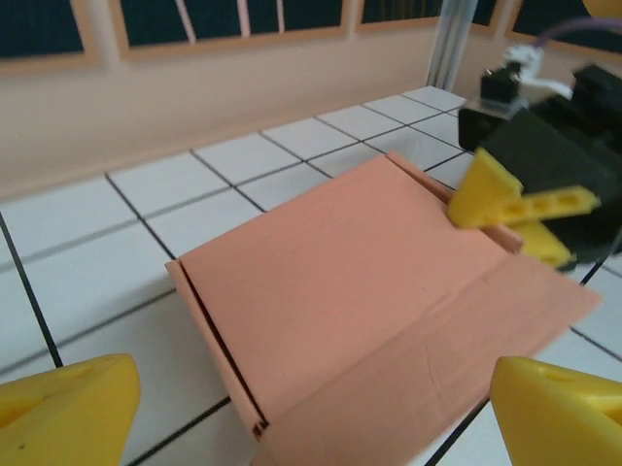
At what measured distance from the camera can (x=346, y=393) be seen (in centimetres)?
14.8

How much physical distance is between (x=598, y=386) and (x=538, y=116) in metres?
0.17

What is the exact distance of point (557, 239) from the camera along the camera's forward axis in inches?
8.71

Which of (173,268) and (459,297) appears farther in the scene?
(173,268)

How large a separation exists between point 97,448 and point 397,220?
16.7 centimetres

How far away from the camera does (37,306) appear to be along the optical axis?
0.896 ft

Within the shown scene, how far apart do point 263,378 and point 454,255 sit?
0.11m

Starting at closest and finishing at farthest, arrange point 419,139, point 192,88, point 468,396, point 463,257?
1. point 468,396
2. point 463,257
3. point 192,88
4. point 419,139

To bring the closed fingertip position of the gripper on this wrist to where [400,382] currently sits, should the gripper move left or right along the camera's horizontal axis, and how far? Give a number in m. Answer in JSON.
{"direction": "right", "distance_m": 0.034}

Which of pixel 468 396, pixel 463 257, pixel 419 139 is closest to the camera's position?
pixel 468 396

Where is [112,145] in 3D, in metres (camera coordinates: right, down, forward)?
(-0.223, -0.102, 0.432)

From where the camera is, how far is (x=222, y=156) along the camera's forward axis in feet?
1.51

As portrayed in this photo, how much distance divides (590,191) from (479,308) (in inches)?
2.94

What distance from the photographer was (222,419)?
220 millimetres

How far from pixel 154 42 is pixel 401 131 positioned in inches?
13.35

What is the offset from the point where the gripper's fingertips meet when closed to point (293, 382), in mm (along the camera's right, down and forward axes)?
(-8, 25, 62)

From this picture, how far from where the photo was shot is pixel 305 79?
1.855ft

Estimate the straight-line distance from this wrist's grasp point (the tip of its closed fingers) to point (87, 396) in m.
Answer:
0.05

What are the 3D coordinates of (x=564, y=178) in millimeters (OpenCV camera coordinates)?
(115, -26, 172)

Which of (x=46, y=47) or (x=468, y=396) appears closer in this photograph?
(x=468, y=396)

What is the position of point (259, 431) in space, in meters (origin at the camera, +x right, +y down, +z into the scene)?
(-0.019, 0.075, 0.147)

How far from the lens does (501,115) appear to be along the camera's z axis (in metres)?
0.25

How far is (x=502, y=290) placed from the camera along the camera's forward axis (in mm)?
172

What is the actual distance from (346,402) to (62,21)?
16.29 inches

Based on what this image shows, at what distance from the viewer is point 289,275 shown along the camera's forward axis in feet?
0.63

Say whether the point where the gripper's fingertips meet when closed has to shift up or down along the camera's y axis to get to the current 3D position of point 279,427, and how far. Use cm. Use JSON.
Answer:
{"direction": "down", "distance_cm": 3.8}

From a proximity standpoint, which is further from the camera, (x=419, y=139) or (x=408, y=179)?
(x=419, y=139)
